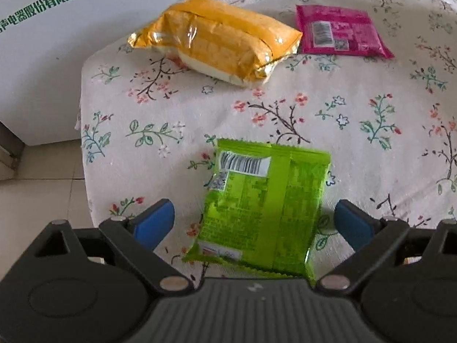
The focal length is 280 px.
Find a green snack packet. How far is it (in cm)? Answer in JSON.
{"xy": [262, 202], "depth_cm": 14.6}
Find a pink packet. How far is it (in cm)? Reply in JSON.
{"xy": [342, 31], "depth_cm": 22.8}
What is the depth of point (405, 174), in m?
0.165
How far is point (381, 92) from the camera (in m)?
0.203
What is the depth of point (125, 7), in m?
0.262
